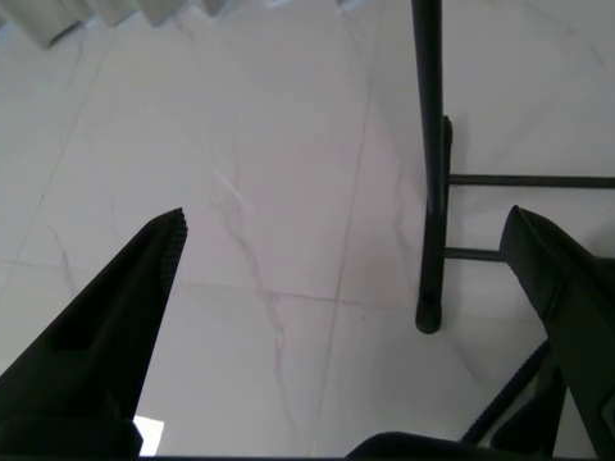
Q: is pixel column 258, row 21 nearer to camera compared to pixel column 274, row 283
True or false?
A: False
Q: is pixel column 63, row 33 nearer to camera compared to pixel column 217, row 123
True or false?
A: False
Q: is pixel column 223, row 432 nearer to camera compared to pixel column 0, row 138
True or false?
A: True
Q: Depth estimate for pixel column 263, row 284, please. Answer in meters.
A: Approx. 0.782 m
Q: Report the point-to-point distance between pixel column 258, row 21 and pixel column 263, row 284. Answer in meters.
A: Approx. 0.683 m
